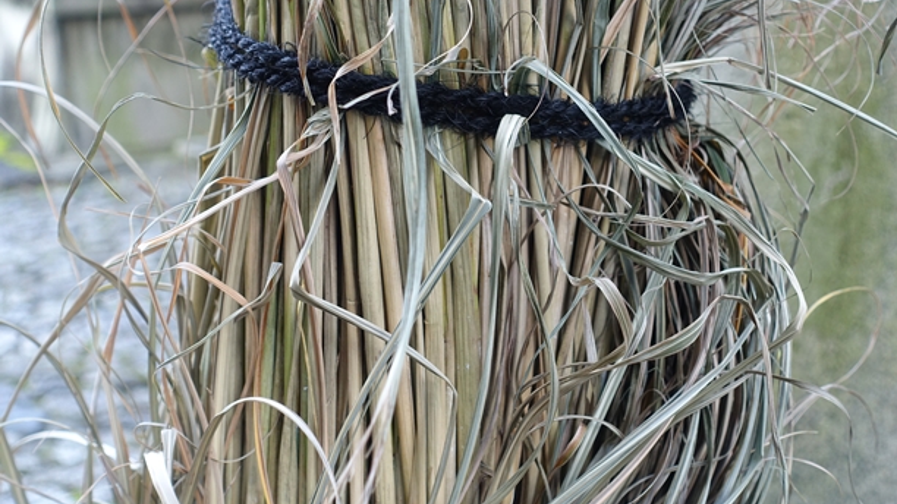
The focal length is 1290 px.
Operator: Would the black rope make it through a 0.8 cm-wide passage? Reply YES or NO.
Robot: NO
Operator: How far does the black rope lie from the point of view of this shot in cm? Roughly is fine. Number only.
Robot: 60
